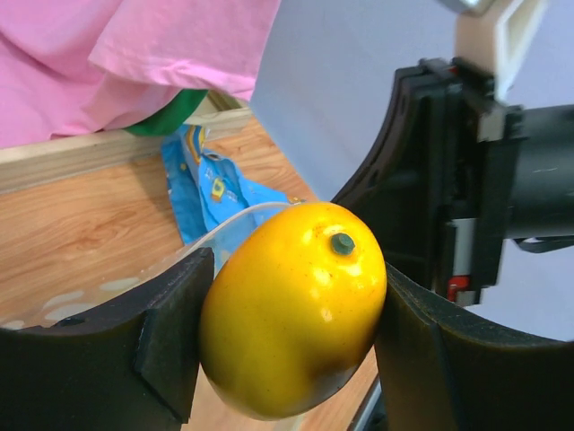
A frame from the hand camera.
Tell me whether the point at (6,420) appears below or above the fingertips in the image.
below
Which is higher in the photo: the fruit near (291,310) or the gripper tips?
the gripper tips
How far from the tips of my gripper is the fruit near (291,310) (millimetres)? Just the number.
54
